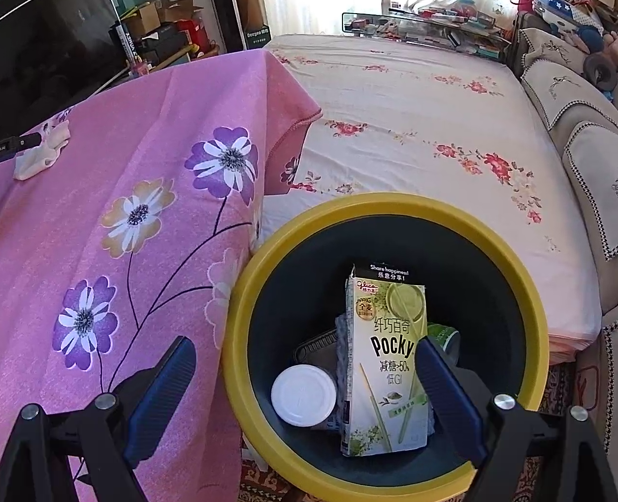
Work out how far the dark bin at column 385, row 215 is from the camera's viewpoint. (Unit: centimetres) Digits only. 23.9
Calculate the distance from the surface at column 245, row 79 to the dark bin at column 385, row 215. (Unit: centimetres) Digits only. 19.2
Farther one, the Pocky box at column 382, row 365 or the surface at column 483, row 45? surface at column 483, row 45
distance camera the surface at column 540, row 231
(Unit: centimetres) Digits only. 73.6
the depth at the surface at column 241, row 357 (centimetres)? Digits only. 18.1
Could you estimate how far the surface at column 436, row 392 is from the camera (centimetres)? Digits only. 8.5
